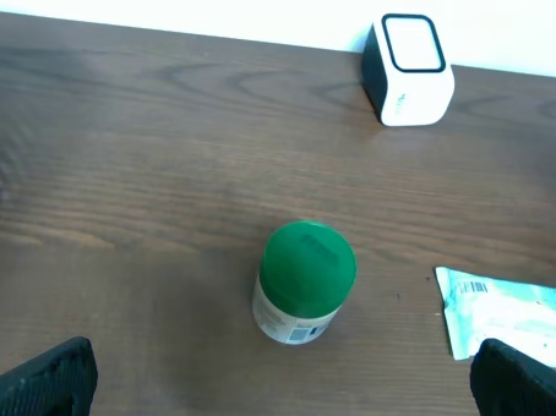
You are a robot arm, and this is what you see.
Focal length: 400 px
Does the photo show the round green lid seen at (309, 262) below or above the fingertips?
Above

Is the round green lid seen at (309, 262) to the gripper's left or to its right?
right

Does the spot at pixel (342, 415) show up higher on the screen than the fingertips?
No

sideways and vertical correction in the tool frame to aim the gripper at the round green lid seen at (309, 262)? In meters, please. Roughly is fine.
0.02 to the right, 0.07 down

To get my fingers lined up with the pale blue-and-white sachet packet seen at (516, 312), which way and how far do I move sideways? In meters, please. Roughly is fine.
0.21 to the right

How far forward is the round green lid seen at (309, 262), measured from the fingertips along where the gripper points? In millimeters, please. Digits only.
160

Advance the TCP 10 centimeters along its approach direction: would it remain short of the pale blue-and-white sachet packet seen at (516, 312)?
Yes

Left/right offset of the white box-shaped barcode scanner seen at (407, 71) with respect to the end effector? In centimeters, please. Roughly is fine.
15 to the right

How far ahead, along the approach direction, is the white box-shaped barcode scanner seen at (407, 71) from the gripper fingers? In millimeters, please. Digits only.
417

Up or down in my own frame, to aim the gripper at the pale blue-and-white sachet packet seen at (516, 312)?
down

